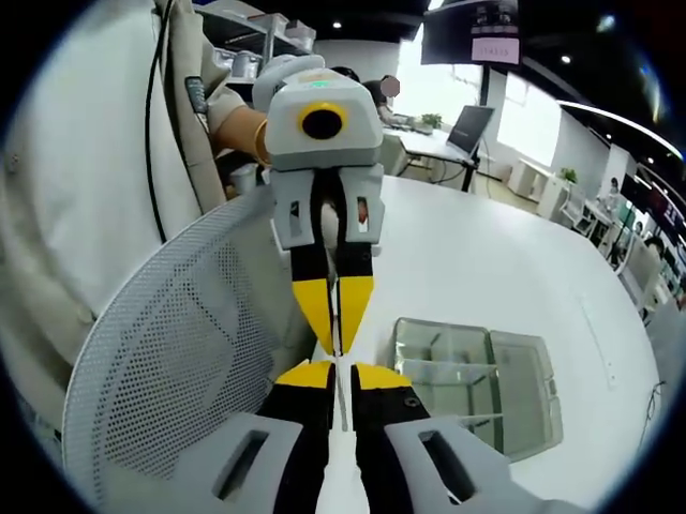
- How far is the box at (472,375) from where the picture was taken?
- 7.3 inches.
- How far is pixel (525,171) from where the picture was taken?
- 117.3 inches.
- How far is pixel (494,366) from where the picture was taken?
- 6.7 inches.
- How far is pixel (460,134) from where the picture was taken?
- 30.2 inches.
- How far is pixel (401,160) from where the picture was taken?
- 80.7 inches.
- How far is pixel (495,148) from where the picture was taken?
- 135.8 inches.
